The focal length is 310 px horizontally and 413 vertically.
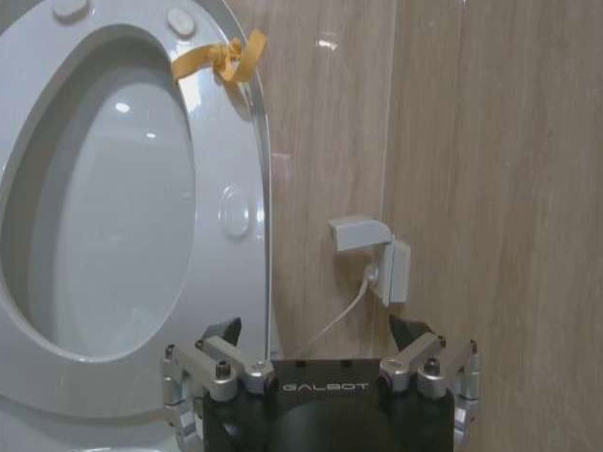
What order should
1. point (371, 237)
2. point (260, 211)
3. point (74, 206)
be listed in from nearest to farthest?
point (260, 211), point (74, 206), point (371, 237)

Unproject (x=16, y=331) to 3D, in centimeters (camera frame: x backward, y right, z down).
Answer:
(-30.2, -28.2, 7.9)

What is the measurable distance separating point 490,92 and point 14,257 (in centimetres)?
58.7

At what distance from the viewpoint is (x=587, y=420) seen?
267 millimetres

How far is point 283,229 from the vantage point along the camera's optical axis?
617mm

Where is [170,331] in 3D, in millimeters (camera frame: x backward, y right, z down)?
(-307, -132, 80)

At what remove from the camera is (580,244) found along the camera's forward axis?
0.280m

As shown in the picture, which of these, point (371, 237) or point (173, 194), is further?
point (371, 237)

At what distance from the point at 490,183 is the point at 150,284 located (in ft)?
1.451

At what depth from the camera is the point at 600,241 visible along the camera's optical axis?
0.264m

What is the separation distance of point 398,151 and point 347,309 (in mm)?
271

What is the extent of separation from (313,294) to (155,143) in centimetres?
35.6

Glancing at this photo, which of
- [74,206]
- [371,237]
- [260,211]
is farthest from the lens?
[371,237]

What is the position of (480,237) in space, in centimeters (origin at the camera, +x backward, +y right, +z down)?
(-40.6, 23.9, 1.1)

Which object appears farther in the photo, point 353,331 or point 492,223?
point 353,331

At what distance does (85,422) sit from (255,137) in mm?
318

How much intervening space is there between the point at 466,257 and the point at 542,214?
0.123m

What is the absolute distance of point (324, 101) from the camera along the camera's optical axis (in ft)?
2.099

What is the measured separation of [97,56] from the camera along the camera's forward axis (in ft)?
1.237

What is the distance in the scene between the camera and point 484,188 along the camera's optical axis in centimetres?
40.5

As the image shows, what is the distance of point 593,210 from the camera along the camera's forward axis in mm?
270

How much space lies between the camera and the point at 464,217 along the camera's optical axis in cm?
44.0

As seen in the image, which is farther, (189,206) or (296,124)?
(296,124)
